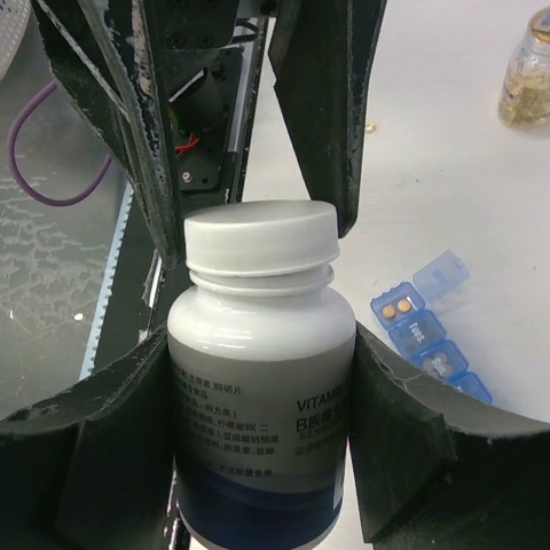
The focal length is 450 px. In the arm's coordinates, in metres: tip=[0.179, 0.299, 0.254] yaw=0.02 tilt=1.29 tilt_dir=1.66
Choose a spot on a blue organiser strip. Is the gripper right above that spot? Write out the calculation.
Blue organiser strip: pixel (430, 338)
Where the gripper would land: (263, 327)
Offset right in the image ≈ 0.080 m
Offset up in the image ≈ 0.047 m (as if seen from straight overhead; perspective puts the point's pixel below the landing spot)
Image right, in the arm's axes = (cos(yaw), sin(yaw)) = (cos(0.02), sin(0.02)) = (1.000, 0.020)
Image up, in the arm's axes = (-sin(yaw), cos(yaw)) = (-0.020, 1.000)
Move = offset right × image right + offset up × image up = 0.080 × (1.000, 0.020) + 0.047 × (-0.020, 1.000) = (0.079, 0.049) m
New position = tip + move = (0.179, 0.299) + (0.079, 0.049) = (0.258, 0.348) m
Distance to move = √(0.079² + 0.049²) = 0.093 m
Lined up (within 0.02 m)? 0.093 ≥ 0.02, so no
